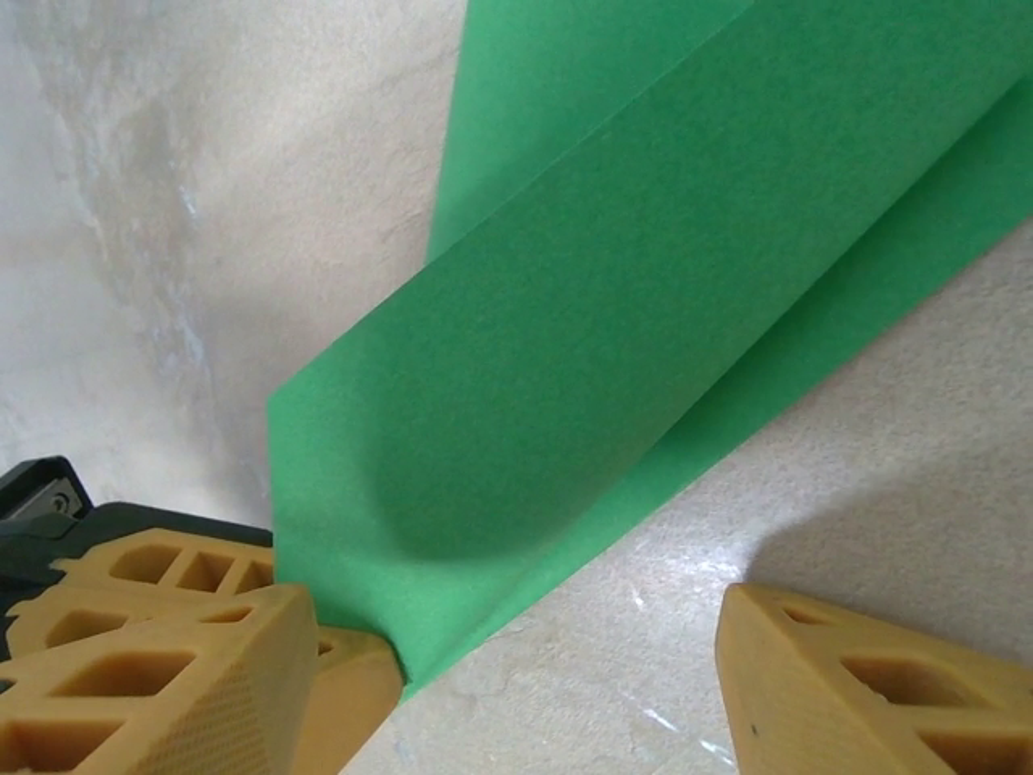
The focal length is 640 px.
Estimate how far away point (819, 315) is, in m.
0.075
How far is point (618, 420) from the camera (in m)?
0.084
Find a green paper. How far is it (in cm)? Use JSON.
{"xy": [457, 448], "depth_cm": 9.0}
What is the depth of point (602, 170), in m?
0.070
